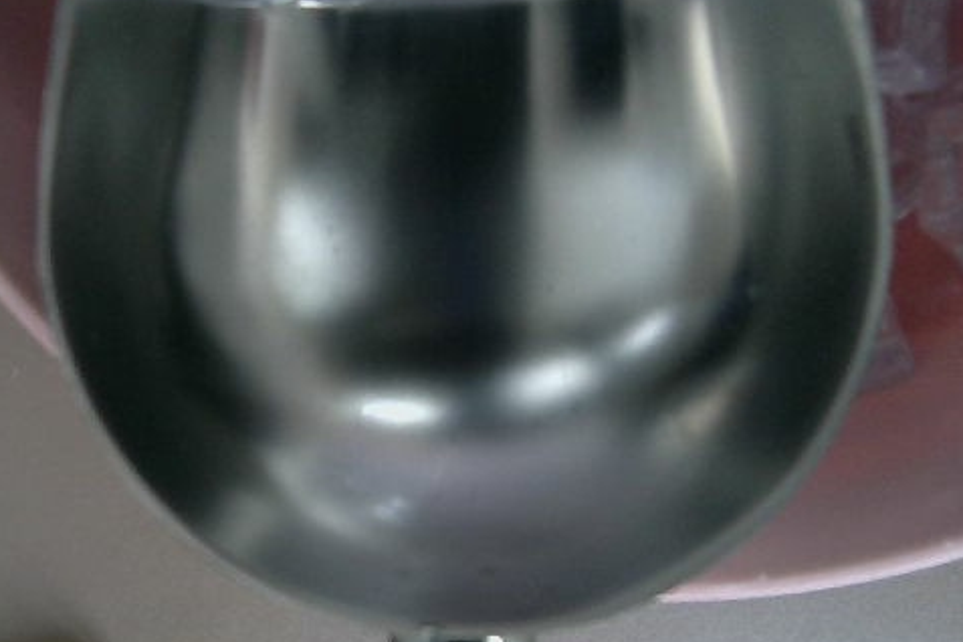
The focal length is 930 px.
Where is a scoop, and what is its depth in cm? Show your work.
Position in the image: (467, 303)
Edge pixels: (87, 393), (852, 393)
Size in pixels = 852 - 87 = 765 px
Actual size ≈ 9.9 cm
Distance from the camera = focal length · actual size / size in pixels = 930 · 9.9 / 765 = 12.0 cm
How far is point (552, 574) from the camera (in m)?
0.108
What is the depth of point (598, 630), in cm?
24.1
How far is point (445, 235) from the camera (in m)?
0.118
